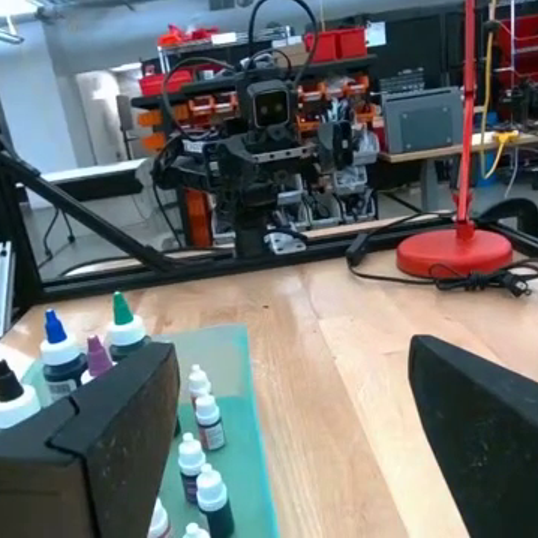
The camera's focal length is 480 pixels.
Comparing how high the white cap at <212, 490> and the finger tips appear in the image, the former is lower.
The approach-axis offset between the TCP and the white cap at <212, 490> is 123mm.
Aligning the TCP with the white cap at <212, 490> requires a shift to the left.
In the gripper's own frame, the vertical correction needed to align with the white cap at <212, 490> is 164mm down.
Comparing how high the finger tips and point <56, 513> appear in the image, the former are higher.
